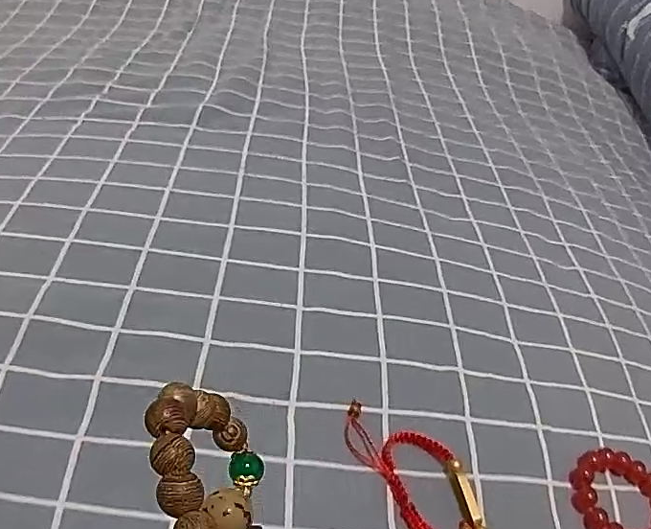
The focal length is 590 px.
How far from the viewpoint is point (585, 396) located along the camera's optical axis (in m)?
0.360

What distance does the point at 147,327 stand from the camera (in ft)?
1.024

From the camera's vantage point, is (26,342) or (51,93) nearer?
(26,342)

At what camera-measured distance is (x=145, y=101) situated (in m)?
0.535

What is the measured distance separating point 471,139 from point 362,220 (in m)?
0.258

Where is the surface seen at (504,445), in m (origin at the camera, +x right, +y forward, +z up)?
(0.103, 0.309, -0.095)

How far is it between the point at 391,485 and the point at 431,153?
0.391m

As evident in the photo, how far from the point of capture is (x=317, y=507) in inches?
9.82

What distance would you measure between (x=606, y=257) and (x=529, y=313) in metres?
0.173

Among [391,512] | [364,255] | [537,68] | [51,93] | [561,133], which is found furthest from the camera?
[537,68]

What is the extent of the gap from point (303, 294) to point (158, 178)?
0.156 m

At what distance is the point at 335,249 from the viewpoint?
411 millimetres

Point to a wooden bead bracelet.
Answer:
[195,491]

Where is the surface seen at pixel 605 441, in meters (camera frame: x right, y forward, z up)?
(0.182, 0.334, -0.099)

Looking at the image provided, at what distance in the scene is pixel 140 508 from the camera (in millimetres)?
226

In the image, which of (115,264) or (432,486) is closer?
(432,486)

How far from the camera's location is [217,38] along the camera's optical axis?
0.693 meters

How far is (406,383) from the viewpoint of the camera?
1.069 feet
